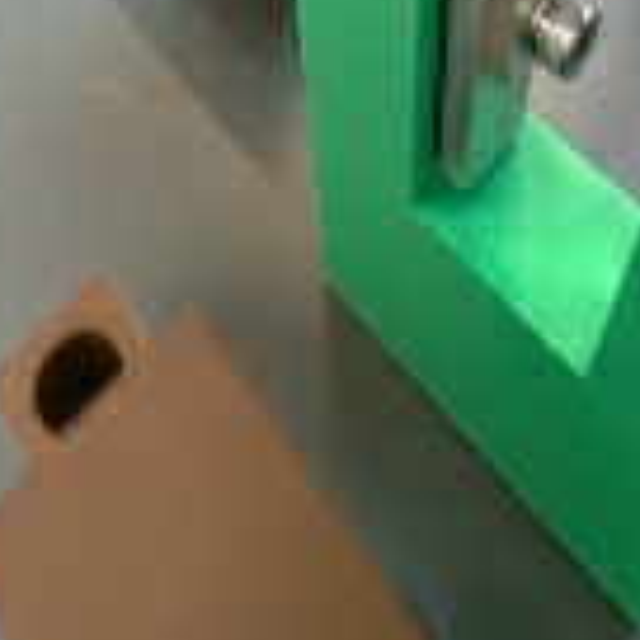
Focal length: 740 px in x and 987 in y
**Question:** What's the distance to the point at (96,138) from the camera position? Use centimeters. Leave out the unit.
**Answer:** 22.2

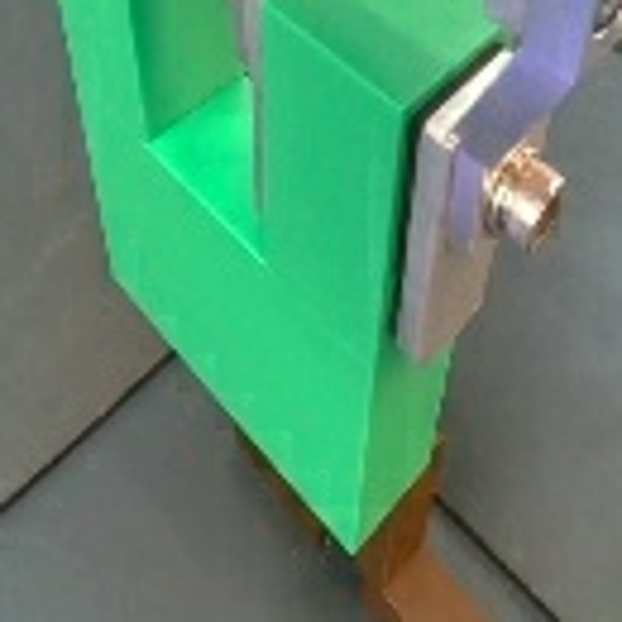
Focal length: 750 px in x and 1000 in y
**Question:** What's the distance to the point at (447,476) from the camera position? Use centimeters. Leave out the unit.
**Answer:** 41.6

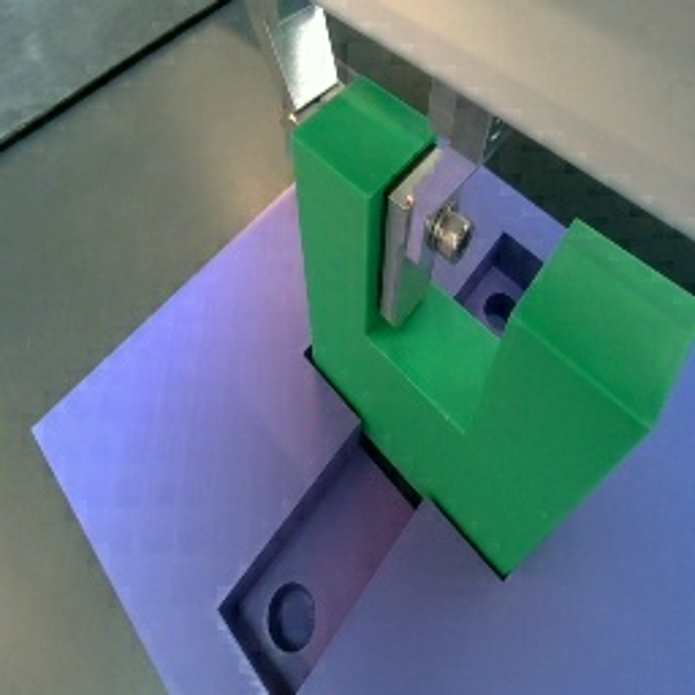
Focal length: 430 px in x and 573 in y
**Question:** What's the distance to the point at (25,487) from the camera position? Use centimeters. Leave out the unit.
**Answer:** 22.0

